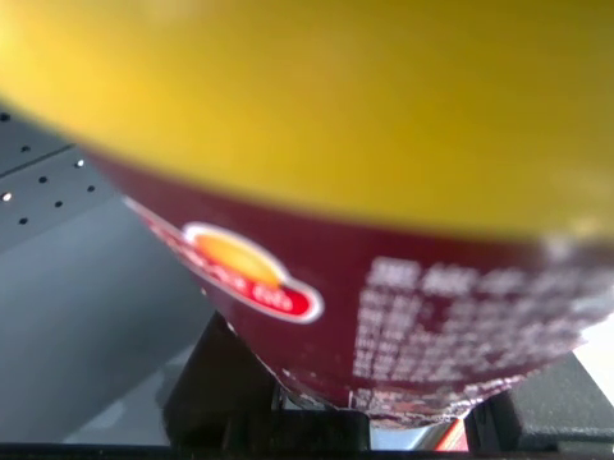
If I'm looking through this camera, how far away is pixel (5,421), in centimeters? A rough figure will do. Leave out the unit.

22

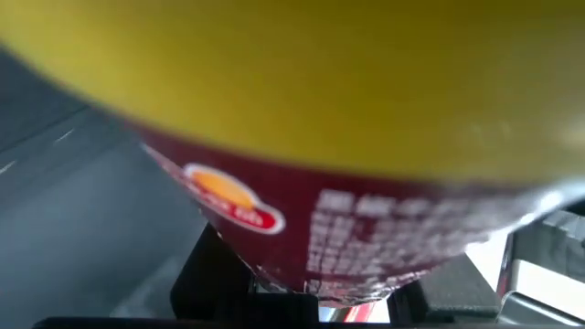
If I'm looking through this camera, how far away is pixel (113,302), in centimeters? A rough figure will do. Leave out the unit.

20

